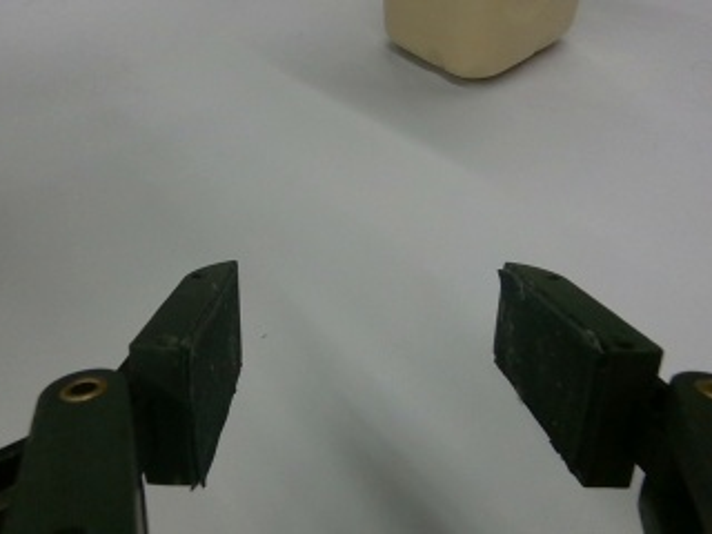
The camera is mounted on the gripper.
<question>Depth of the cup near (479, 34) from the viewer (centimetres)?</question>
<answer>22.3 centimeters.</answer>
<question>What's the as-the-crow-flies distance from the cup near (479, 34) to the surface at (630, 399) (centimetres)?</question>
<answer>19.8 centimeters.</answer>
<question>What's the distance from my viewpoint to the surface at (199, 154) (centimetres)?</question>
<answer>23.5 centimeters.</answer>
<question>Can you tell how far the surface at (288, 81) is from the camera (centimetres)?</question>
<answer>26.9 centimeters.</answer>
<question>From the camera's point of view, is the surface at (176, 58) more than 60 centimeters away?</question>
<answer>No.</answer>
